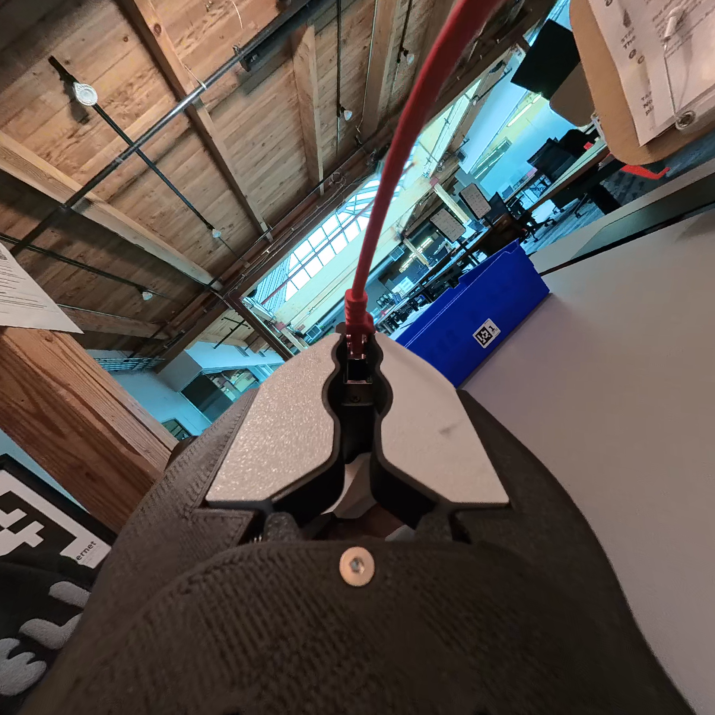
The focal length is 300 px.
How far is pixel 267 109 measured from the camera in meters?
3.41

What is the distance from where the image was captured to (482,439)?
0.255 feet

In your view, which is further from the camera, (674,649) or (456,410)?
(674,649)

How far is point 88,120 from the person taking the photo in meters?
2.26

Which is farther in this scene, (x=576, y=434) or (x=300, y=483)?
(x=576, y=434)

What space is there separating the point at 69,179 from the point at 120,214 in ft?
1.71

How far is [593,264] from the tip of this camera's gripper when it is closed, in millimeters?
487

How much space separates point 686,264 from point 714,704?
13.35 inches

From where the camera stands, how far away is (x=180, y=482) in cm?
6.7

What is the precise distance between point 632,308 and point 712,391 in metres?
0.15

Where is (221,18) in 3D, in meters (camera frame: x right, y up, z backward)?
(-1.077, 2.687, -2.380)

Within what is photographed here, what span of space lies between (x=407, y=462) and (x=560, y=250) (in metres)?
0.75

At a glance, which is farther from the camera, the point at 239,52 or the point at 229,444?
the point at 239,52

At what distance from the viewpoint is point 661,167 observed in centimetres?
277.2

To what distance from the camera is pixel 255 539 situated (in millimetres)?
60

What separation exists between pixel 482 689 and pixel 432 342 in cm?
43.3

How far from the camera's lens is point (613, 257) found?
1.376 feet

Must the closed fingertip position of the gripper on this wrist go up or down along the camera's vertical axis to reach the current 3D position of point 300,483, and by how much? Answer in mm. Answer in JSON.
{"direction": "down", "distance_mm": 36}

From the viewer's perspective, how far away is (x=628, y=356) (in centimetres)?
24.8

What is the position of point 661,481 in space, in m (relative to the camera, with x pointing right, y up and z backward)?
(0.160, -0.065, -0.157)

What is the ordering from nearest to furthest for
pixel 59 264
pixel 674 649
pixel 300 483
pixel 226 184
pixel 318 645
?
pixel 318 645 → pixel 300 483 → pixel 674 649 → pixel 59 264 → pixel 226 184

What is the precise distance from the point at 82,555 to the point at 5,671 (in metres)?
0.48

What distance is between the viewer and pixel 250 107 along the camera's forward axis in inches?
126.98

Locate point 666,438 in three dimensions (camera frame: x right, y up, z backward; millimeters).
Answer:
(179, -47, -173)

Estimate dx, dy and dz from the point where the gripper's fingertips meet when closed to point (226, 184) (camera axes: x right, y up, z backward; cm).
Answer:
(-167.3, 220.2, -368.9)

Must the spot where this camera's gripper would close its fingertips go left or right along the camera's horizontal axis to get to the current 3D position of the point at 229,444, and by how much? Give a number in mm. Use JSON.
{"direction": "left", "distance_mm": 33}

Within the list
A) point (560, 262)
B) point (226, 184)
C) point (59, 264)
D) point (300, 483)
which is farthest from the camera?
point (226, 184)
